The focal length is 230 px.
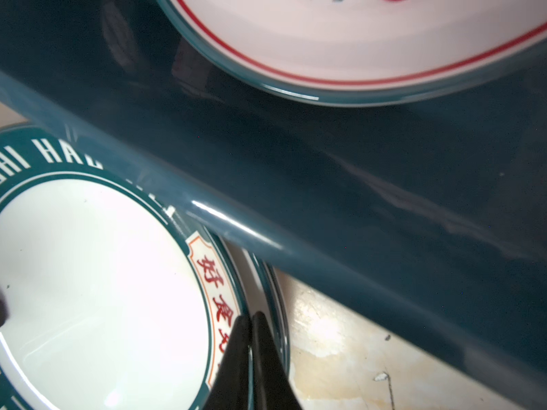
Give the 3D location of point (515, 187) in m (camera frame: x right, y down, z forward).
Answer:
(0.096, -0.007, 0.103)

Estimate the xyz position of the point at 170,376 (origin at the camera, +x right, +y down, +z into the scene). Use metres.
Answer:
(-0.056, 0.086, 0.122)

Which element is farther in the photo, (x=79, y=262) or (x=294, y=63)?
(x=79, y=262)

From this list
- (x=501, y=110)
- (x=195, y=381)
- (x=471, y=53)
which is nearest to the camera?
(x=471, y=53)

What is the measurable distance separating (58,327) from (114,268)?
58 mm

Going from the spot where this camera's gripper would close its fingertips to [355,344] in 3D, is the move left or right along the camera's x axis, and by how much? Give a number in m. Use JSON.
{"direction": "right", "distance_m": 0.053}

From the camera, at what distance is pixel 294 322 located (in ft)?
0.432

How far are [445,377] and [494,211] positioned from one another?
0.256 feet

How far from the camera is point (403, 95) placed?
7.5 cm

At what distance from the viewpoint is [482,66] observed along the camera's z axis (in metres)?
0.070

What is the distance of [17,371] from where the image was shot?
0.436 feet

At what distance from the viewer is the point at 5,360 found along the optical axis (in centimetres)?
13.2

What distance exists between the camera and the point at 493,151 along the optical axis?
0.333ft

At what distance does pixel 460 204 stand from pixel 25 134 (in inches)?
7.90

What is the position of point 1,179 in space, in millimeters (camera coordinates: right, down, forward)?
(-144, -12, 106)

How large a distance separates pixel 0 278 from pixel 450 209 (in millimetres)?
243

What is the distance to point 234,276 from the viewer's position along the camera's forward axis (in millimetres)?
102

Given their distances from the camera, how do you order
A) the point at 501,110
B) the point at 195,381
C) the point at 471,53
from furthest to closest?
the point at 195,381 → the point at 501,110 → the point at 471,53

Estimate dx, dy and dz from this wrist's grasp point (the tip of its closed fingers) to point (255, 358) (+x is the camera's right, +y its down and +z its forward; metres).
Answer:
(0.005, -0.003, -0.024)

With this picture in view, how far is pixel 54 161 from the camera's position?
0.103m

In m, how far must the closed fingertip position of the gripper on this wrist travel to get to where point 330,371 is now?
0.068

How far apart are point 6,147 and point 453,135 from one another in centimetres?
20.7

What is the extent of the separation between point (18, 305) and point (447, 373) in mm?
239

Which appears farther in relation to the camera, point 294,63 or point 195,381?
point 195,381

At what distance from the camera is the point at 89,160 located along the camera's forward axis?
101mm

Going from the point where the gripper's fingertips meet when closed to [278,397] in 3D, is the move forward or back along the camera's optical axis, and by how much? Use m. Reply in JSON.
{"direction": "back", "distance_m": 0.037}
